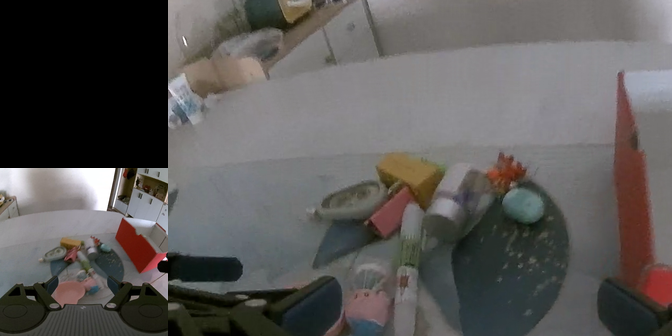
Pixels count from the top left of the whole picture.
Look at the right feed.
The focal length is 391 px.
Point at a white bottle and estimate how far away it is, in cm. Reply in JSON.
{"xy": [457, 204], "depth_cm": 31.7}
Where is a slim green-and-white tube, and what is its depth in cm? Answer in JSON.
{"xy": [410, 251], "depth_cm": 32.2}
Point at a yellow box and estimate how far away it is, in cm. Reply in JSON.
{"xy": [410, 171], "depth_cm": 36.5}
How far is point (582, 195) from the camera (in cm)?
34.9
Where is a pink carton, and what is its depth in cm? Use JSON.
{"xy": [390, 218], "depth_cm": 34.6}
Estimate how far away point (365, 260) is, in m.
0.338
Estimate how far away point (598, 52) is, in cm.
55.2
